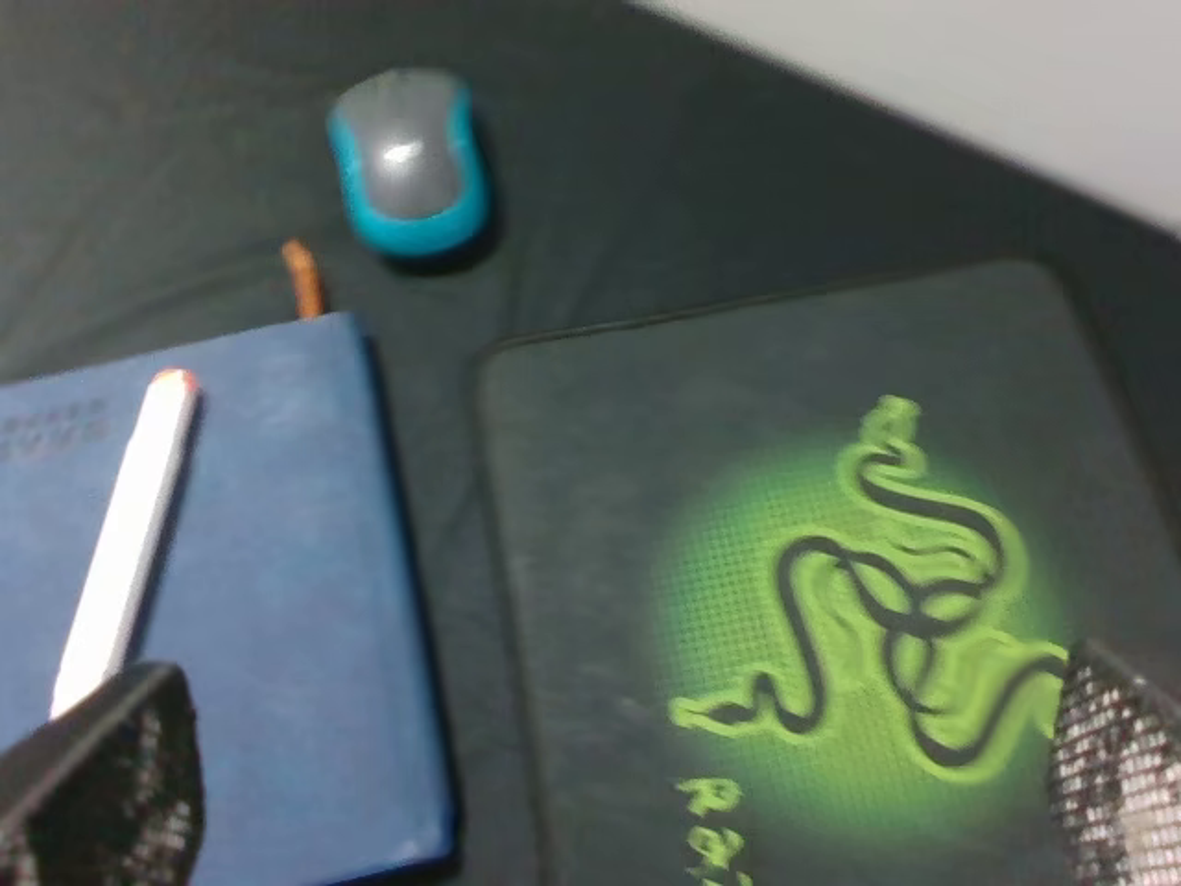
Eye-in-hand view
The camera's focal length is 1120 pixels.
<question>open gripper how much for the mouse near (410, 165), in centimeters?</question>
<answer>6.0cm.</answer>
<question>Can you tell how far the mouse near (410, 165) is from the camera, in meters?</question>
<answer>0.461m.</answer>
